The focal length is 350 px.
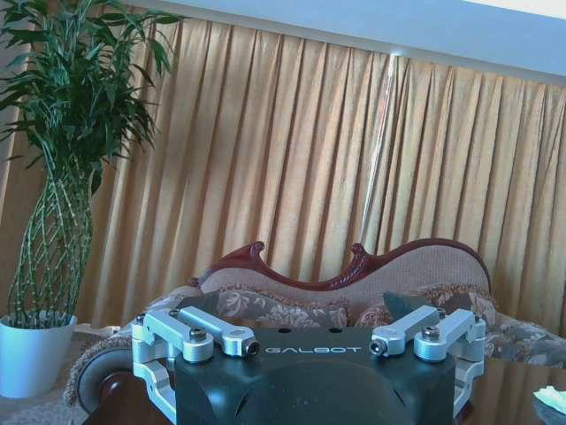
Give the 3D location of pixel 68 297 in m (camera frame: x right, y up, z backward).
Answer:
(-1.147, -0.427, -1.832)

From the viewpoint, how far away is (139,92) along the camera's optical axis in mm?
2428

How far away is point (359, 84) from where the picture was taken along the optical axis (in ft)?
8.271

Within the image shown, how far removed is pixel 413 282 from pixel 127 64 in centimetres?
197.9

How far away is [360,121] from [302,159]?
507mm

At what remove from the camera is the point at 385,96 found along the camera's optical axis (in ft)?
8.287

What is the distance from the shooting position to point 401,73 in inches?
100.52

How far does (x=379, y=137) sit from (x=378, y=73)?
0.465 meters

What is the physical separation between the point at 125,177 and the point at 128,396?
2279mm

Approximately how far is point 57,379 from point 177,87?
194.1 centimetres

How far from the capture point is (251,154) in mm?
2496

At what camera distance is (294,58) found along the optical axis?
250.5cm

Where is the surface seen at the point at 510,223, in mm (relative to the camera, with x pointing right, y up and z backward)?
(1704, -47, -2607)

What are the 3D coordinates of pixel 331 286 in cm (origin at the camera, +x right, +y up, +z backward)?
(26.1, -38.8, -196.0)

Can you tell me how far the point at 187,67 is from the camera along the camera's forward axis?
2.467 m

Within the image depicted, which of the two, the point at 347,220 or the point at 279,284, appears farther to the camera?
the point at 347,220

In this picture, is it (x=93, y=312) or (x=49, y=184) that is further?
(x=93, y=312)

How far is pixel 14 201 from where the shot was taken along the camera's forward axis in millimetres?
2385

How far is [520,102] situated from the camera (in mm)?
2602

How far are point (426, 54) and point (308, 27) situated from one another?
90.2 centimetres

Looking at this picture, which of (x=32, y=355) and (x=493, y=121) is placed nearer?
(x=32, y=355)
